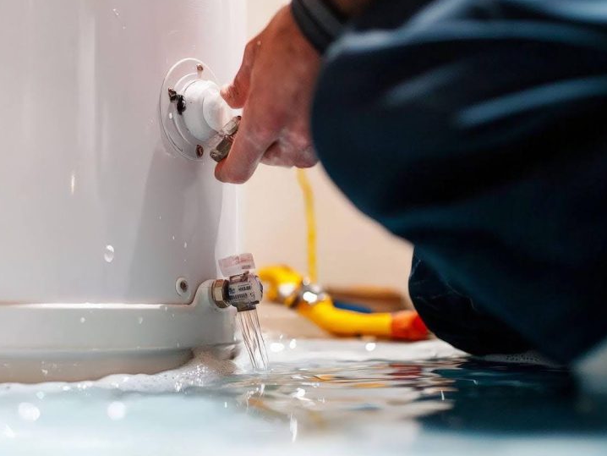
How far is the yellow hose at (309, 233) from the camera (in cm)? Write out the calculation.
Edges: (303, 169), (315, 282)
True span ≈ 19.6 cm
Span in pixels = √((315 − 303)² + (282 − 169)²) = 114 px
Focal length ≈ 730 px
Depth = focal length × true span ÷ span in pixels = 730 × 19.6 ÷ 114 = 125.5 cm
